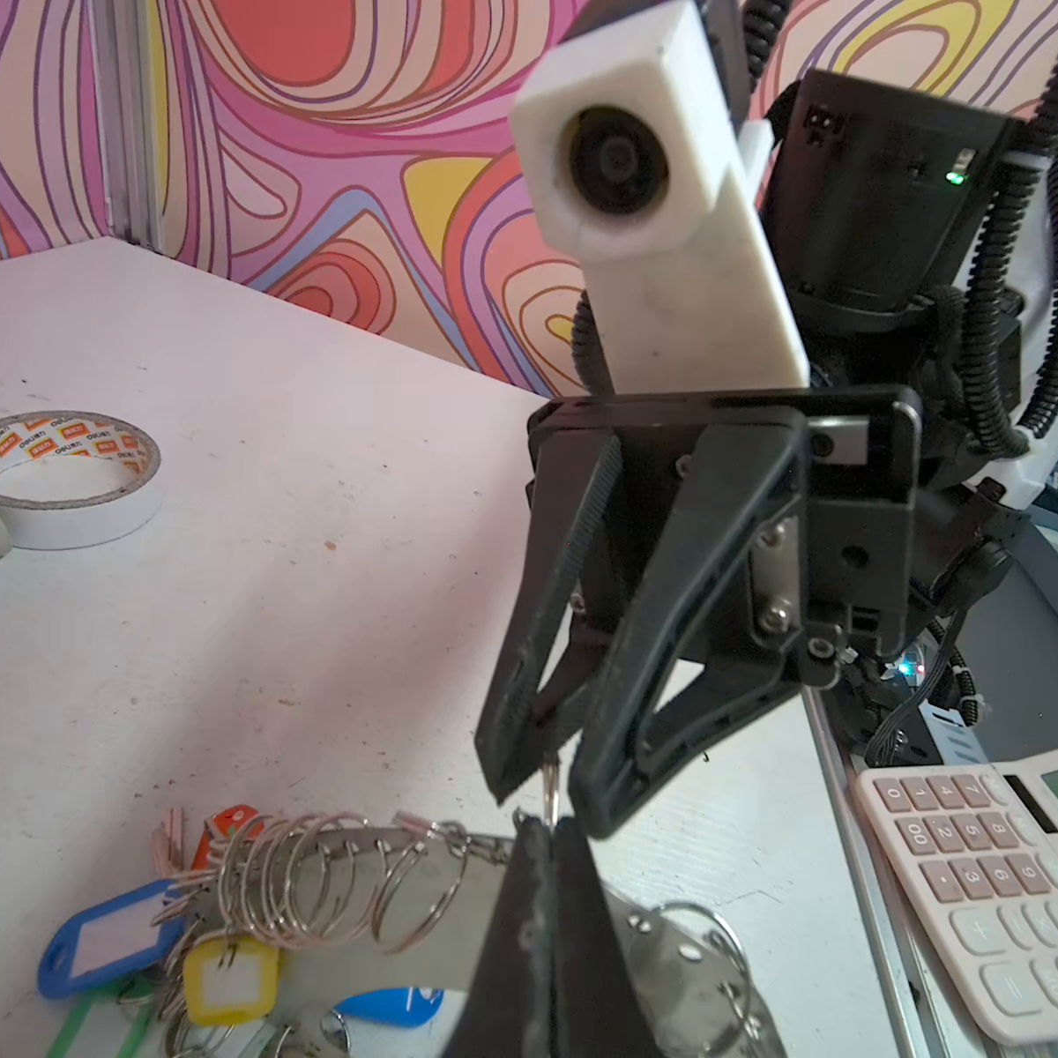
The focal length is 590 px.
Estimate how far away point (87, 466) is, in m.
0.358
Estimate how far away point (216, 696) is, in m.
0.272
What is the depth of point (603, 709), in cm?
10.2
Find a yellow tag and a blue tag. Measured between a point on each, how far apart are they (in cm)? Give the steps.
Yellow tag: at (232, 979), depth ≈ 15.9 cm
Blue tag: at (100, 944), depth ≈ 18.3 cm
Offset across the image ≈ 5.4 cm
Depth offset = 18.3 - 15.9 = 2.4 cm
Straight-line distance = sqrt(offset across the image^2 + depth offset^2) = sqrt(5.4^2 + 2.4^2) = 5.9 cm
